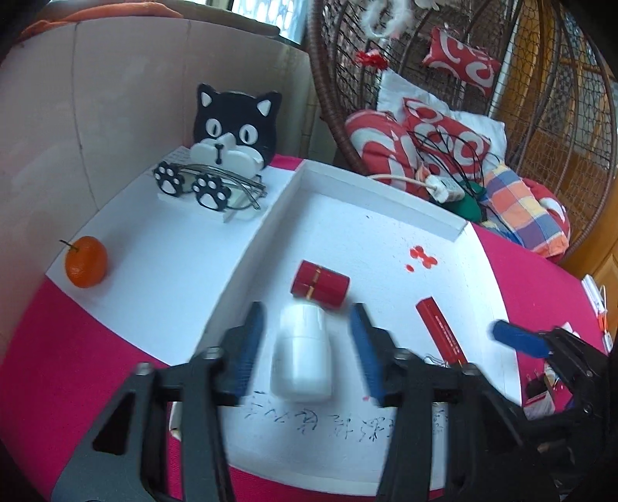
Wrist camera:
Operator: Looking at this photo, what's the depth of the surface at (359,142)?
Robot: 38.7 cm.
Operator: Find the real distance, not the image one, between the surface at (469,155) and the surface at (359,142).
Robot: 54.4 cm.
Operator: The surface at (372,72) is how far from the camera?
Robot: 61.0 cm.
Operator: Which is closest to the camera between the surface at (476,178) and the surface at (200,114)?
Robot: The surface at (200,114).
